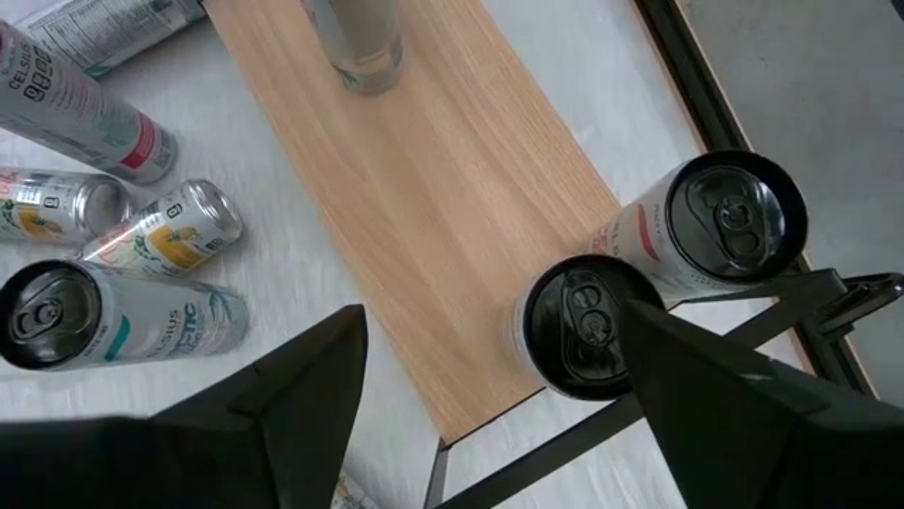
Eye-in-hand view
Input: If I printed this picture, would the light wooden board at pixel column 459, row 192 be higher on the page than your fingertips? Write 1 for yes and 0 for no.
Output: 1.
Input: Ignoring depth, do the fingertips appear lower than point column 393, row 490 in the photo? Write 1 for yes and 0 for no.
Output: 0.
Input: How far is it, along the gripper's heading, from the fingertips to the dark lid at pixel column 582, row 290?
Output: 6.1 centimeters.
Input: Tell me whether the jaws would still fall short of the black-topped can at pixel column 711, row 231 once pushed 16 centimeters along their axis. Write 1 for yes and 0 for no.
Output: 0
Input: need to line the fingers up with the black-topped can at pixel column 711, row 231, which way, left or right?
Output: Right.
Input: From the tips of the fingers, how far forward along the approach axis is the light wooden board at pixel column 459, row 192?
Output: 24.1 centimeters.
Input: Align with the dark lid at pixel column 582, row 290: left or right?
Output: Right.
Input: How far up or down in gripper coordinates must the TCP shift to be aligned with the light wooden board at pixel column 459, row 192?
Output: Down: 2.2 centimeters.
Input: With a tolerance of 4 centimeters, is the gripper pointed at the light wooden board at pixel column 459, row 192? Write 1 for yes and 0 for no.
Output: 1
